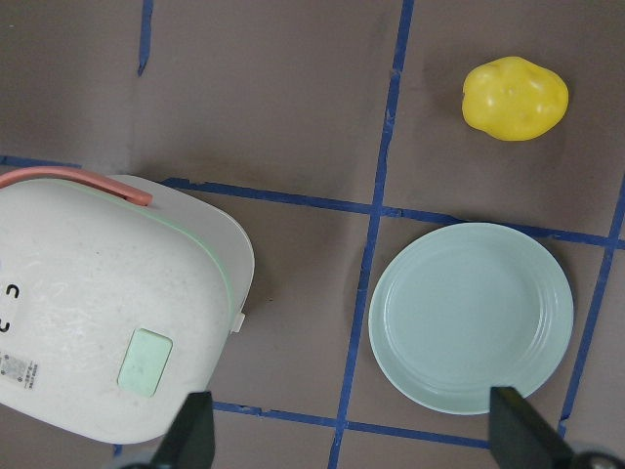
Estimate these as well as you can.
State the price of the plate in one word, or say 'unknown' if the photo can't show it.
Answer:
Unknown
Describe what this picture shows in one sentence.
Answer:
A robot gripper is above a brown surface marked with a grid of blue lines, with a yellow lumpy object, a pale round plate and a white appliance with a reddish handle on it.
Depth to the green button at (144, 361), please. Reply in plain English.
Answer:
I'd say 29.2 centimetres.
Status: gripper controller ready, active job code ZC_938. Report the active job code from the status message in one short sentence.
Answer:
The active job code is ZC_938.
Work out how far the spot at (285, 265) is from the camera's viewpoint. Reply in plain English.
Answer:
Approximately 46.6 centimetres.
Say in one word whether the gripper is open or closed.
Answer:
Open
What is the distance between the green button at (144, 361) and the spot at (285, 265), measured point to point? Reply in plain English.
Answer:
Somewhere around 19.7 centimetres.
